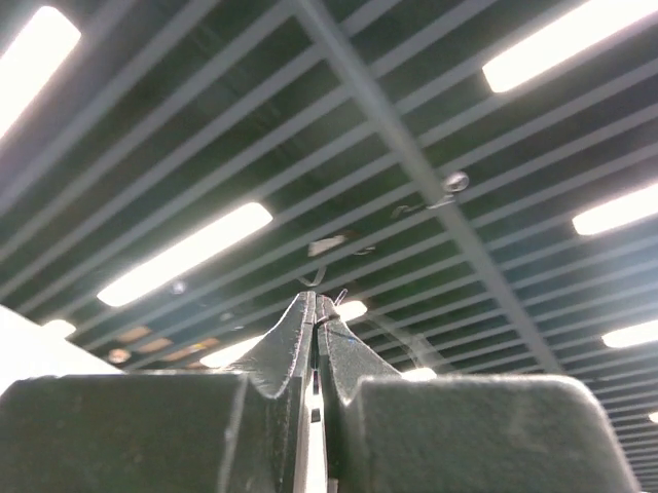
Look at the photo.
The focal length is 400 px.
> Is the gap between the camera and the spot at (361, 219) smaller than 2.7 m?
Yes.
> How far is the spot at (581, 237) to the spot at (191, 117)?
Approx. 1.42 m.
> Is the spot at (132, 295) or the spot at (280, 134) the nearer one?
The spot at (280, 134).
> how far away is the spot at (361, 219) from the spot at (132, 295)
Approx. 1.06 m.
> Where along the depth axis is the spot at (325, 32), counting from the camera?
Approx. 1.03 m.
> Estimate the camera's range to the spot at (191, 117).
Approx. 1.22 m.
